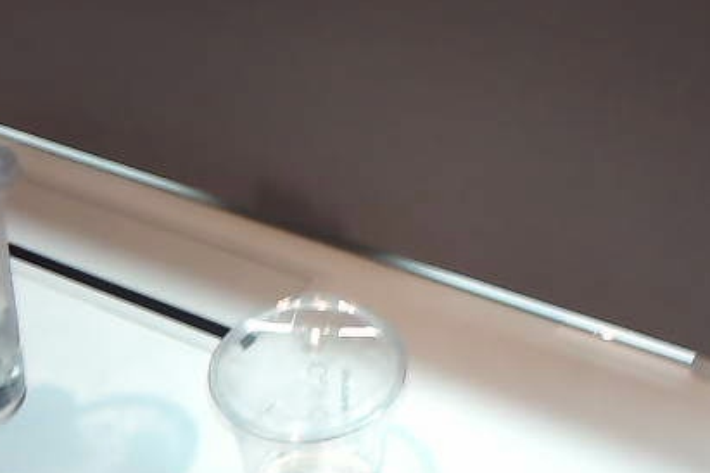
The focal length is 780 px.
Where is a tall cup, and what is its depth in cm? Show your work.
Position in the image: (306, 411)
Endpoints: (241, 454), (398, 397)
Span in pixels = √((398 - 241)² + (454 - 397)²) = 167 px
True span ≈ 8.0 cm
Distance from the camera = focal length × true span / span in pixels = 780 × 8.0 / 167 = 37.4 cm
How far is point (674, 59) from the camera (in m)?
0.451
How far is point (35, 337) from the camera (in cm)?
59.6
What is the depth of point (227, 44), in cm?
59.7
